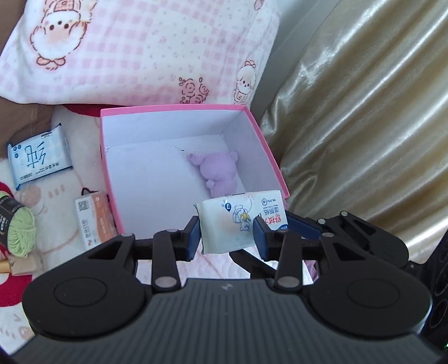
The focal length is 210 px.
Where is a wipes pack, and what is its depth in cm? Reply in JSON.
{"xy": [238, 221], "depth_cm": 15.3}
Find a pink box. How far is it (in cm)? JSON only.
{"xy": [255, 143], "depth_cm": 41.5}
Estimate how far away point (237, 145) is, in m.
0.462
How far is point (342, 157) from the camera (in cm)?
66.5
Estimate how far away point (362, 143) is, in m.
0.587
